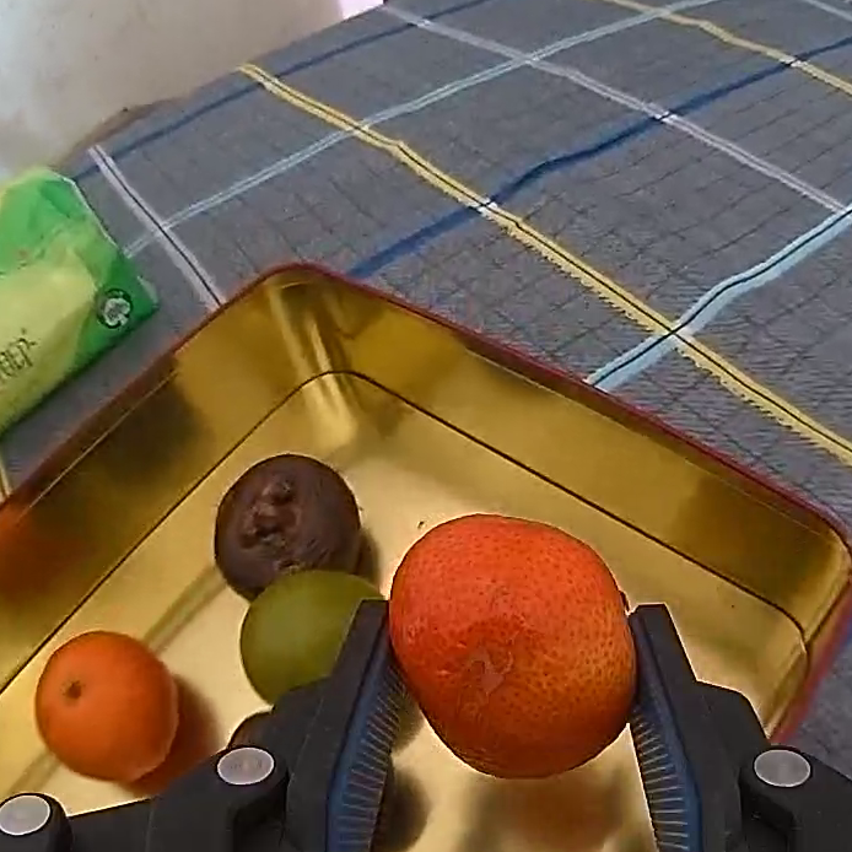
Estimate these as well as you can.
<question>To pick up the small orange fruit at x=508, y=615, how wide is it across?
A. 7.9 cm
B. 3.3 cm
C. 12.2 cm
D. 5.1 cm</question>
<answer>B</answer>
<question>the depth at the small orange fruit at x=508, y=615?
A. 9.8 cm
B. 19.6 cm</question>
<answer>A</answer>
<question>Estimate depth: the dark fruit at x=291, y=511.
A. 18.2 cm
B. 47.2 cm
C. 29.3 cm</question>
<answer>A</answer>
